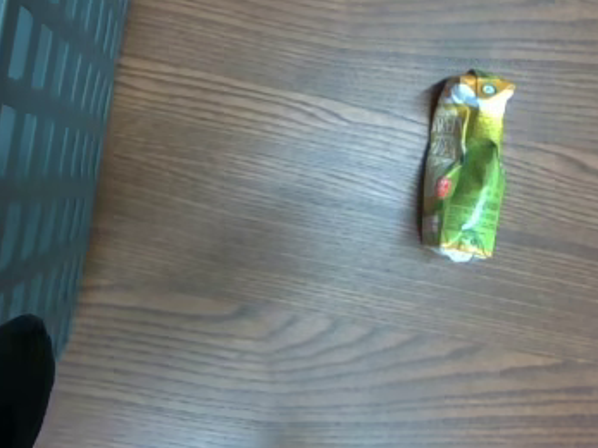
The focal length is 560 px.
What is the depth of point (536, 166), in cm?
44.2
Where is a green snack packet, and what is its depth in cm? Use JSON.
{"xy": [462, 174], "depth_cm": 39.0}
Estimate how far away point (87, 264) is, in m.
0.400
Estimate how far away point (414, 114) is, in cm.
43.3
